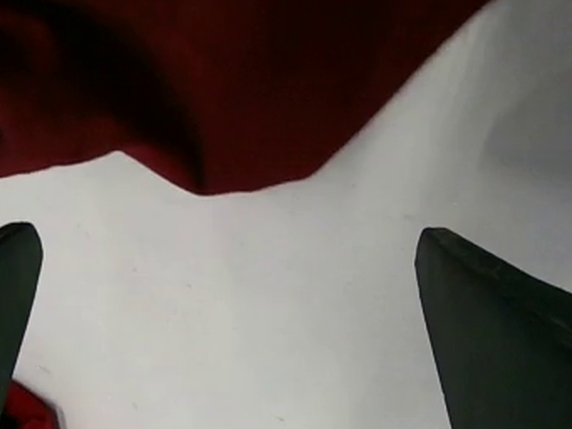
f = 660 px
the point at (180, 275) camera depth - 25.3 cm
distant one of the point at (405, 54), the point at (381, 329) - the point at (381, 329)
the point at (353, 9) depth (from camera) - 15.0 cm
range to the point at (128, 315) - 28.7 cm
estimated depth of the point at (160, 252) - 25.0 cm
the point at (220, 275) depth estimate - 24.2 cm
